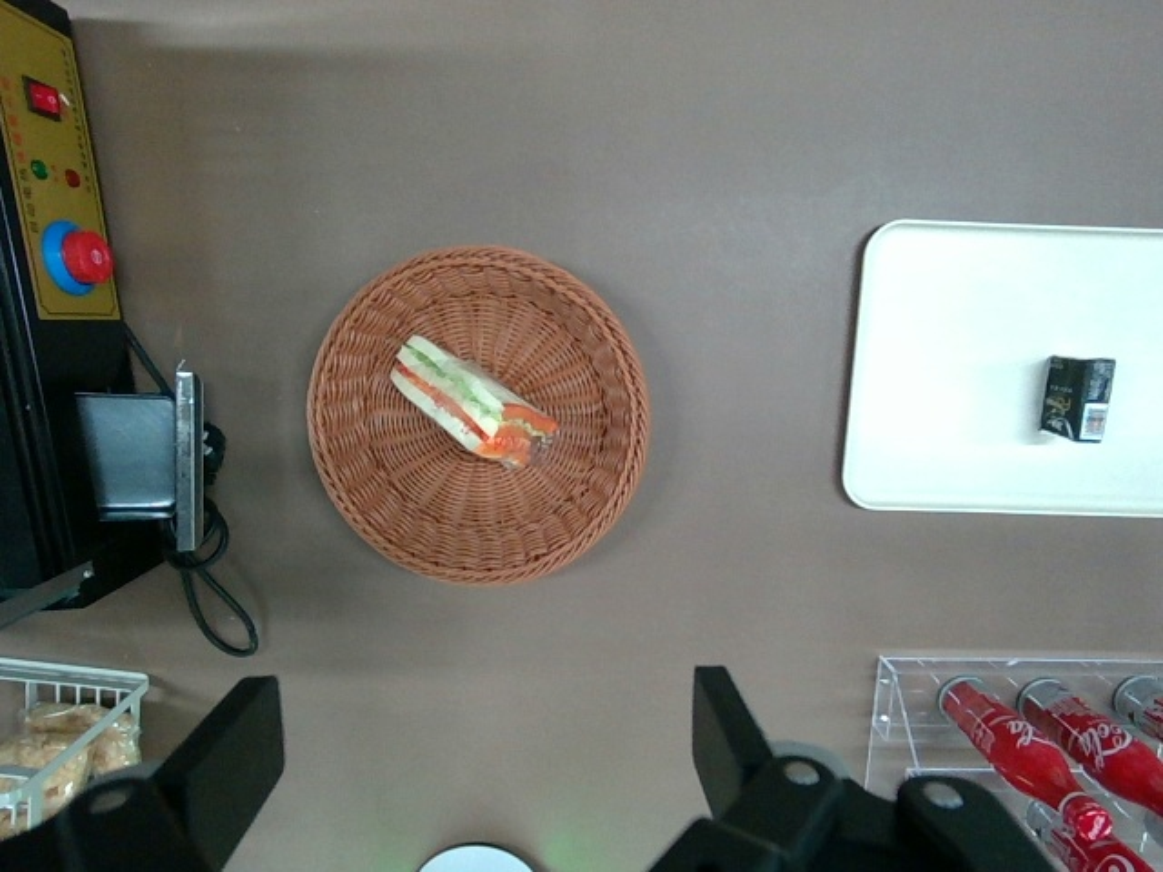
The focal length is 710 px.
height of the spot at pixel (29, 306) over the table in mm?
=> 127
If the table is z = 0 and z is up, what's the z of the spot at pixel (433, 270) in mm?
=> 49
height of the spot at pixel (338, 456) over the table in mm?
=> 45
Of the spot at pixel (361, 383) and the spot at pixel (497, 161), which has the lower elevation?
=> spot at pixel (497, 161)
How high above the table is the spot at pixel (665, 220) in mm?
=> 0
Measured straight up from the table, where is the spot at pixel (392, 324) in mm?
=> 21
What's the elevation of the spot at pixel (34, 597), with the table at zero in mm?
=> 169
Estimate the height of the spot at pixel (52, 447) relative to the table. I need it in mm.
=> 130
